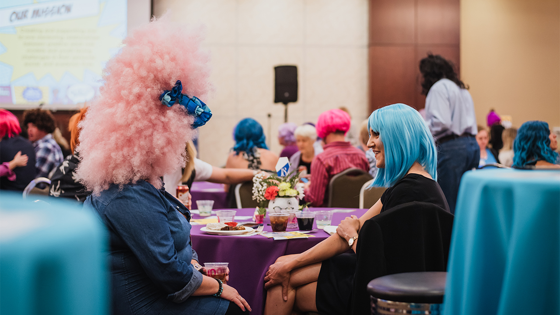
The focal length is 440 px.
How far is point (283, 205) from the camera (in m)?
2.404
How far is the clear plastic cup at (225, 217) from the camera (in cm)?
247.5
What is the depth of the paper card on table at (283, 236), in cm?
211.9
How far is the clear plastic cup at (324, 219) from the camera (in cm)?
238.5
